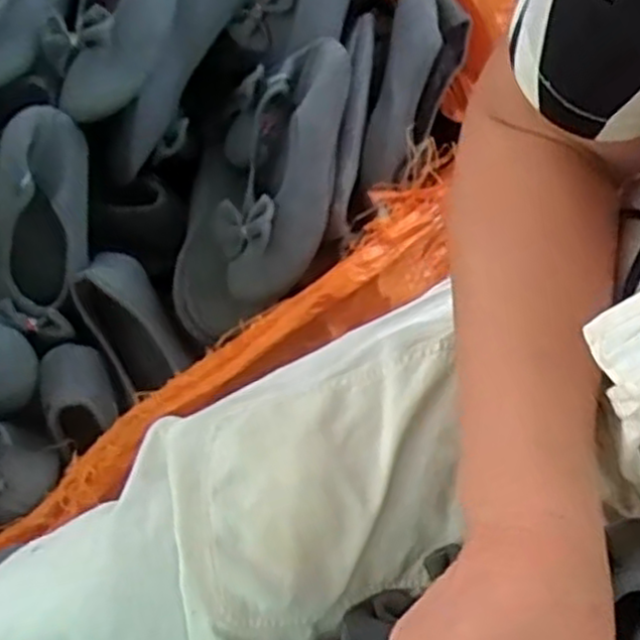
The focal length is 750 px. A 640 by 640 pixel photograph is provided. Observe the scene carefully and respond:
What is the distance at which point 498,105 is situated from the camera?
1.114 feet

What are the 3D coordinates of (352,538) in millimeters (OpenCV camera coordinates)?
(16, 109, 365)

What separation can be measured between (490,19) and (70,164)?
1.427ft

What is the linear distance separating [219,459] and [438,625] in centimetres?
15.8

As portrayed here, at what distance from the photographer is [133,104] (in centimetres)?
70.2

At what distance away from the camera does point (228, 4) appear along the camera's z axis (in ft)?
2.46

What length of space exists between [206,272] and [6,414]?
0.770 ft

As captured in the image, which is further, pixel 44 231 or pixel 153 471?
pixel 44 231

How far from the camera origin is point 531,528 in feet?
0.88

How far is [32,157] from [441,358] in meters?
0.46

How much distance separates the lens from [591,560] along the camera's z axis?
0.27 metres

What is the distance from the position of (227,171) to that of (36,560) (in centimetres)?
47.3

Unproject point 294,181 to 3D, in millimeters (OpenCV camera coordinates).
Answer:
(-21, -114, 641)

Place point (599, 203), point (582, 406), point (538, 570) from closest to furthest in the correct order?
point (538, 570)
point (582, 406)
point (599, 203)

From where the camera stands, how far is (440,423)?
0.39 metres

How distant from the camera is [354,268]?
60.1 cm

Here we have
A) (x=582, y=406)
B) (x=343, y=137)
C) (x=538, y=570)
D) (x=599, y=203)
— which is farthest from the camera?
(x=343, y=137)

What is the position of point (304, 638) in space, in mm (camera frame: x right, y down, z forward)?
(-8, 162, 370)

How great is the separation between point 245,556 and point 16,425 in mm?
462

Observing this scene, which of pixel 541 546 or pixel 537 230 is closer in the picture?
pixel 541 546

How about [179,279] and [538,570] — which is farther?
[179,279]

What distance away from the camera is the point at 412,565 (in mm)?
382

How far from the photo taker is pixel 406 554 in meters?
0.38
